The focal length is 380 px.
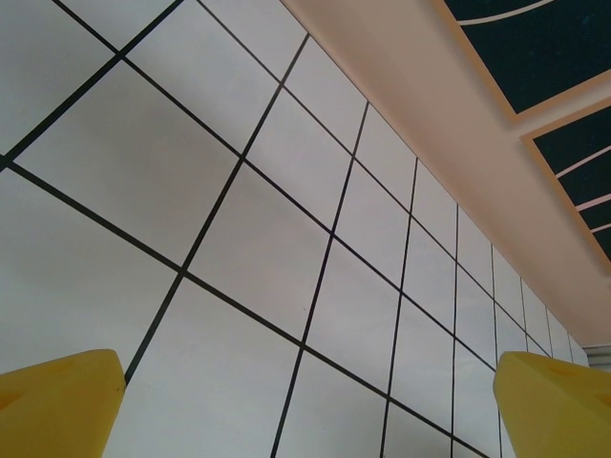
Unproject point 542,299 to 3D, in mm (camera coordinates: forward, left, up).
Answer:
(657, -420, -119)

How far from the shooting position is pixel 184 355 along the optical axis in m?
0.206

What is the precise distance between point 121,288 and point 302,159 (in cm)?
18.4

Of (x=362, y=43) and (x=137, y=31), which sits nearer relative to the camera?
(x=137, y=31)

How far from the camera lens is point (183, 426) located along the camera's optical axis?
0.194 m

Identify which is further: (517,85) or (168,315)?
(517,85)

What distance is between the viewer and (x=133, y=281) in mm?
199

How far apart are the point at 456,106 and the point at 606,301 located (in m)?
0.485

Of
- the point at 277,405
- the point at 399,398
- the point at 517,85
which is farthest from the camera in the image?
the point at 517,85

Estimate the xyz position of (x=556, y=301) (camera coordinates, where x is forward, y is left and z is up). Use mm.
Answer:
(673, -455, -128)

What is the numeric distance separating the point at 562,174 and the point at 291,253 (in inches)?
16.13

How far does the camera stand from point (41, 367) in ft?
0.254

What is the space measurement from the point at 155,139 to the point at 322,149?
0.159 m

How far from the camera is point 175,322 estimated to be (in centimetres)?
20.7

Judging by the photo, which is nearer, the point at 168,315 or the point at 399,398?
the point at 168,315

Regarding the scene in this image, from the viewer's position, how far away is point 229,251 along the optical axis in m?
0.246

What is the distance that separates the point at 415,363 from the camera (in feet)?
1.138

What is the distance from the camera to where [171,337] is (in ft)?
0.668

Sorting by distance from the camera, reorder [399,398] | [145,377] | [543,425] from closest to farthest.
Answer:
[543,425] < [145,377] < [399,398]

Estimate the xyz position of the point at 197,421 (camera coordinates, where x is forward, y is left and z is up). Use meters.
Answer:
(0.199, 0.057, -0.101)

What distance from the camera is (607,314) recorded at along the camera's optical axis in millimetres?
682

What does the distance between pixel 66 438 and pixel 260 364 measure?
0.169 metres

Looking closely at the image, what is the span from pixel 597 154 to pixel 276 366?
46.5 cm
